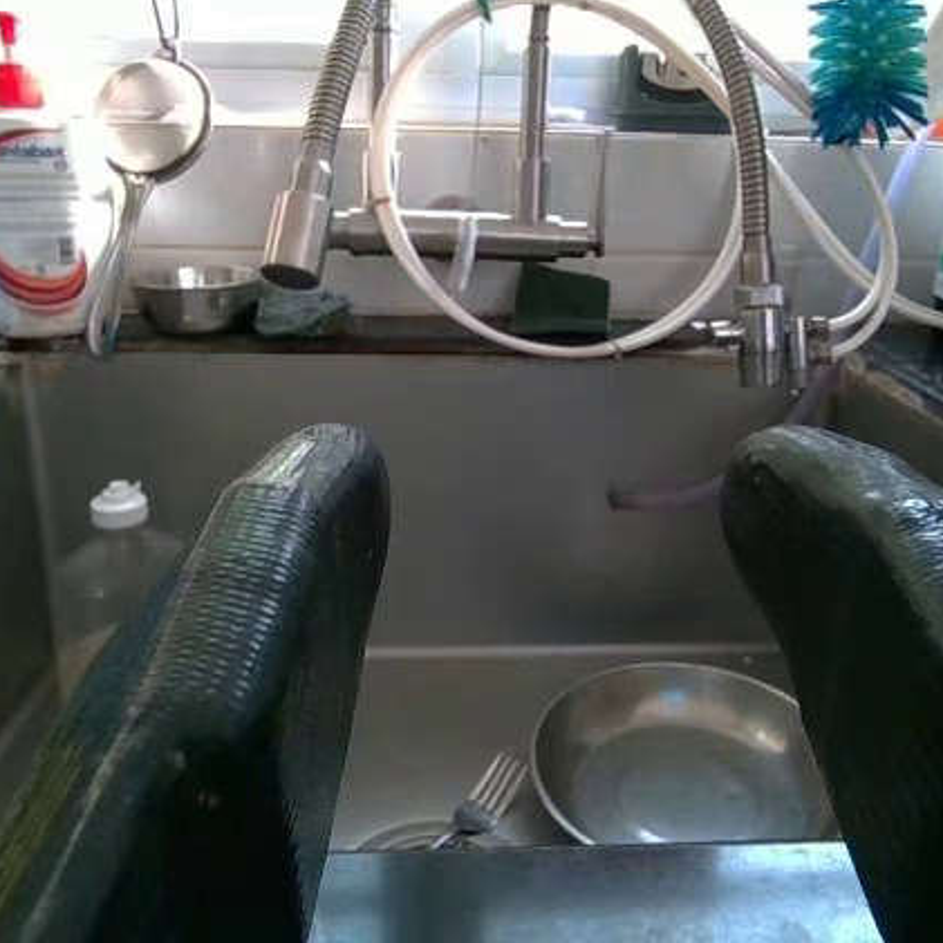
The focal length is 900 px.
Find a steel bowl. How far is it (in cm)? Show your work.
Pixel: (180, 299)
Endpoints: (137, 299), (256, 299)
Span in pixels = 256 − 137 = 119 px
True span ≈ 7.0 cm
Distance from the camera = focal length × true span / span in pixels = 900 × 7.0 / 119 = 52.9 cm
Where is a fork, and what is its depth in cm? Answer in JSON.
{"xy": [480, 814], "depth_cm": 47.5}
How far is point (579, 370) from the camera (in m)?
0.567
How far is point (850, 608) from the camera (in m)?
0.076
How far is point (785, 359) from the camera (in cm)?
45.5
